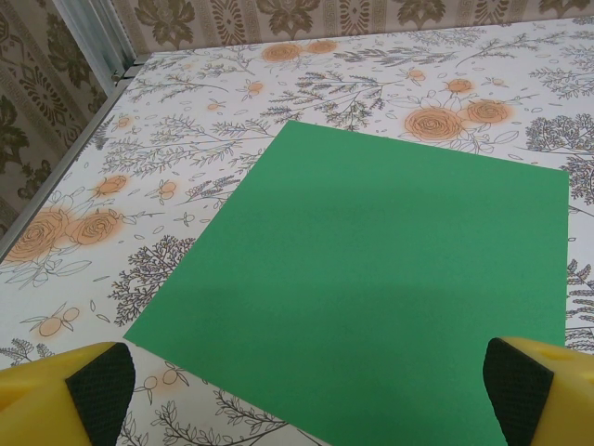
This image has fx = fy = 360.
Pick the farther one: the rail @ [100, 44] or the sheet @ [371, 269]. Use a full sentence. Looking at the rail @ [100, 44] and the sheet @ [371, 269], the one further back is the rail.
How far is pixel [413, 368] from where the picture was taken? Roughly is fine. Use a full sentence. The distance from the camera to pixel [413, 368] is 16 centimeters.
Looking at this photo, what's the depth of pixel [478, 263]? Roughly is fine. Use a full sentence. The range from the camera to pixel [478, 263] is 19 centimeters.
